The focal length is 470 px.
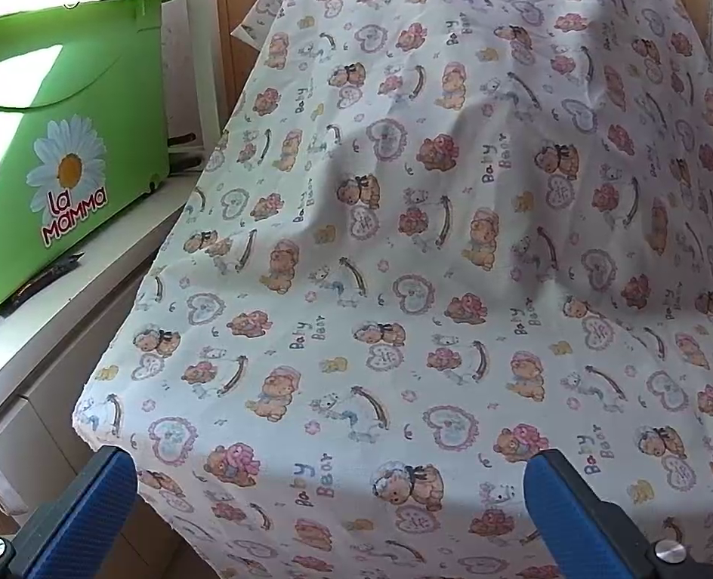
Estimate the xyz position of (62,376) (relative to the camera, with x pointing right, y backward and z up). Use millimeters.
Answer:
(-260, -346, -74)

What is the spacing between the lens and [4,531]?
24.4 cm

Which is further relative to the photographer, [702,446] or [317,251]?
[317,251]

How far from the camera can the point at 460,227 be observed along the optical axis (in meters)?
0.369

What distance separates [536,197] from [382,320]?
0.159m

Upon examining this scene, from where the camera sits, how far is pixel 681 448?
9.26 inches

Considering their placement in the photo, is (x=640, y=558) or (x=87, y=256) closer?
(x=640, y=558)

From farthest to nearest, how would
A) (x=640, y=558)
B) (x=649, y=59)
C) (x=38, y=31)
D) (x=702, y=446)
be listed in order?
(x=649, y=59), (x=38, y=31), (x=702, y=446), (x=640, y=558)

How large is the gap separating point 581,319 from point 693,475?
15.1 centimetres

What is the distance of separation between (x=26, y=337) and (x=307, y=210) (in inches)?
10.14

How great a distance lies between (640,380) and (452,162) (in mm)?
221

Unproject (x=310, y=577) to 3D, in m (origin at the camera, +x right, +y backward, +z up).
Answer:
(-0.035, -0.328, -0.237)

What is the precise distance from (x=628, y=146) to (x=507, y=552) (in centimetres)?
33.0

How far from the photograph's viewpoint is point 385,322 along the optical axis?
35.1 centimetres

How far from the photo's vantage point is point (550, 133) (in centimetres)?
33.2

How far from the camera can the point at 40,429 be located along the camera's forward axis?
12.37 inches

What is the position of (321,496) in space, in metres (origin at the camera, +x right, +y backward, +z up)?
(-0.018, -0.232, -0.111)

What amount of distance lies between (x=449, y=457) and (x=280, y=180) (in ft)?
0.946

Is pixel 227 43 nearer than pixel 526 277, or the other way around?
pixel 526 277

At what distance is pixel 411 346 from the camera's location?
327 millimetres

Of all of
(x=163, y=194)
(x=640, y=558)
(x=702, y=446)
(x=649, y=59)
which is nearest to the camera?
(x=640, y=558)

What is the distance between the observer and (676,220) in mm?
347

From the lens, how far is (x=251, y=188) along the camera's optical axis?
0.430m
